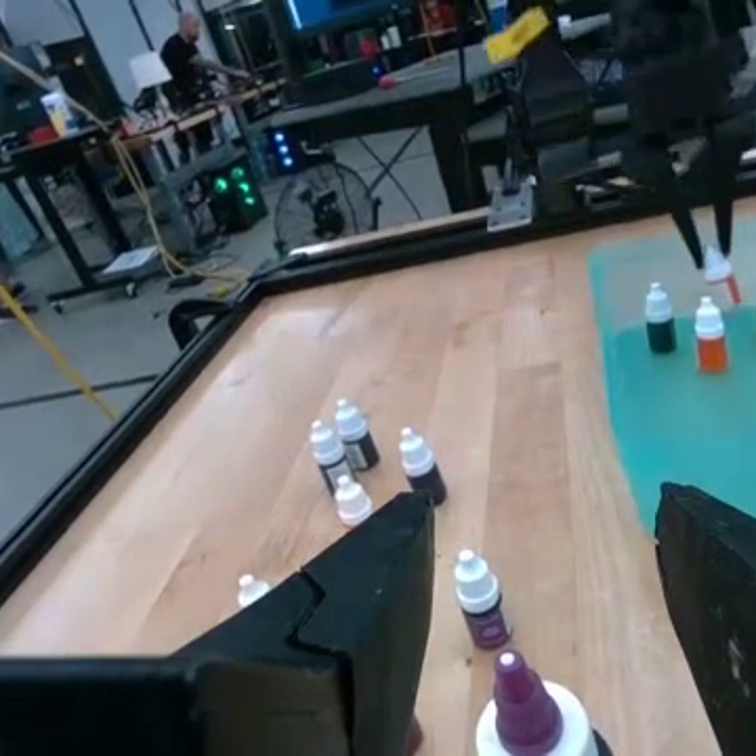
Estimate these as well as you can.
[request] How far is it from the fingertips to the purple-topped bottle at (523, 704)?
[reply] 6 cm
